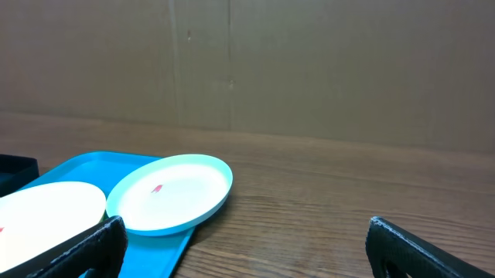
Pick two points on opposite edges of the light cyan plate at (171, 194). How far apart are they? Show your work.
Actual size ≈ 18.0 cm
Opposite edges: (108, 216), (232, 175)
Size in the image = √((232 − 108)² + (216 − 175)²) = 131 px
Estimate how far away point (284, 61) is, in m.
0.565
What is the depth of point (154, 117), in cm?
69.7
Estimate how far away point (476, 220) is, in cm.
36.2
